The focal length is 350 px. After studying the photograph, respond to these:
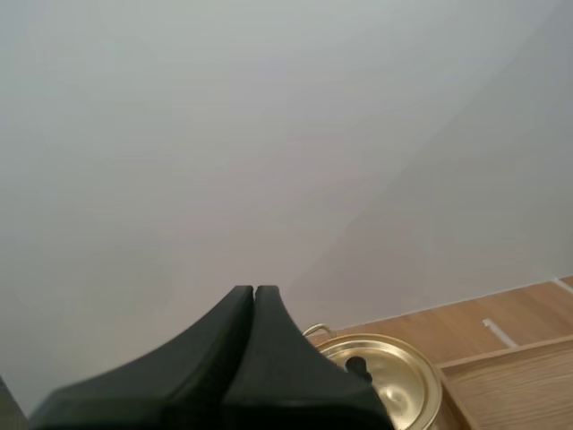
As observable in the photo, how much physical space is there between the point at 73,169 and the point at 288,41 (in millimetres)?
340

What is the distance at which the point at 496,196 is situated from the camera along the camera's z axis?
562 mm

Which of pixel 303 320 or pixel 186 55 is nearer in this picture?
pixel 186 55

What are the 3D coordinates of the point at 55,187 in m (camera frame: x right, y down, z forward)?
(-0.332, -0.035, 0.481)

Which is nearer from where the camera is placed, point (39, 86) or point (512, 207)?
point (39, 86)

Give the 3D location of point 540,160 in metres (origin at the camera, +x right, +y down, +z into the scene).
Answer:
(0.395, -0.083, 0.549)

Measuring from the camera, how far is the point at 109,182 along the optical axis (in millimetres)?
487

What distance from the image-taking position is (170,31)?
0.434 m

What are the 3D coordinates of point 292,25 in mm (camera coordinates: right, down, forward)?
(0, -242, 447)

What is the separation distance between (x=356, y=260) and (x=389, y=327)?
0.438 ft

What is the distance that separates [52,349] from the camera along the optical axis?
1.839ft

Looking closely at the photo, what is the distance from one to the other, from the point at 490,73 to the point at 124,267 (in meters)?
0.614

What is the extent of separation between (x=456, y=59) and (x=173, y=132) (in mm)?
407

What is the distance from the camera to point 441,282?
1.976 feet

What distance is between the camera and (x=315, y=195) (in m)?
0.528

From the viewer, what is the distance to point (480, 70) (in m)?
0.493

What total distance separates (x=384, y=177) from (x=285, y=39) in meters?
0.242

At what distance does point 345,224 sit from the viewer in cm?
54.8

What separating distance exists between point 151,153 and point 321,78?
0.840 ft

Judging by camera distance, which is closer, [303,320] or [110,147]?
[110,147]

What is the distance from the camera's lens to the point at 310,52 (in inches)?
18.13
